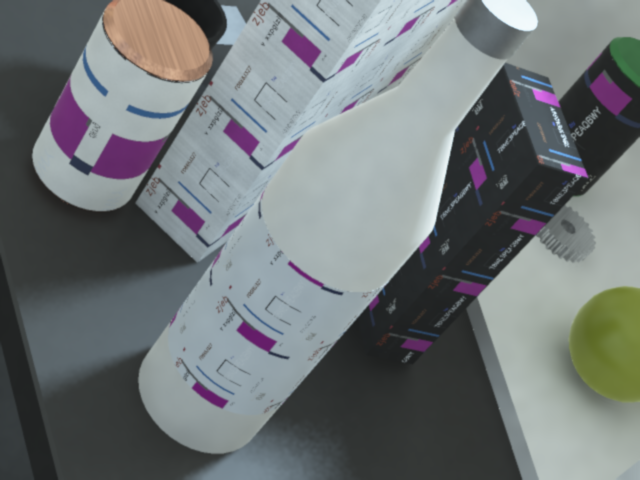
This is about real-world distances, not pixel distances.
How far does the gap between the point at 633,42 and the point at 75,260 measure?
0.481 metres

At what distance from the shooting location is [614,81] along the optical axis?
3.115ft

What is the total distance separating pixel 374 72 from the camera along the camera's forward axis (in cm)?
77.5

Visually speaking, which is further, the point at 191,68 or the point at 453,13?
the point at 453,13

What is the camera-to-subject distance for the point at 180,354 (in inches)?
26.05

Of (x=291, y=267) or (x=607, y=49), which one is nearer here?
(x=291, y=267)

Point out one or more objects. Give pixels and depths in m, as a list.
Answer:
- box (479,212): 0.728 m
- bottle (322,241): 0.580 m

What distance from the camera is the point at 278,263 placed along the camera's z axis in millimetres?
598

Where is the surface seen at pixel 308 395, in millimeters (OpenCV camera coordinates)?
(-7, 93, 758)

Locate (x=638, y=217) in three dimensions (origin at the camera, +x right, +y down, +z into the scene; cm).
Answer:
(26.6, -1.9, 105.8)

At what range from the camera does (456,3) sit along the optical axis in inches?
32.33

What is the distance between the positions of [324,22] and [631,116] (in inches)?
14.70

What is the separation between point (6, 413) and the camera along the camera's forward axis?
1.779 m

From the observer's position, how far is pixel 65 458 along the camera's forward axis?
64.5cm

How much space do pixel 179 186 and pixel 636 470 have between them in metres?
0.314

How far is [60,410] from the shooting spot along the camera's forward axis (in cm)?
66.2

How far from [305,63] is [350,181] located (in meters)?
0.136

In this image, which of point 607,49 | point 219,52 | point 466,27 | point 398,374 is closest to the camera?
point 466,27
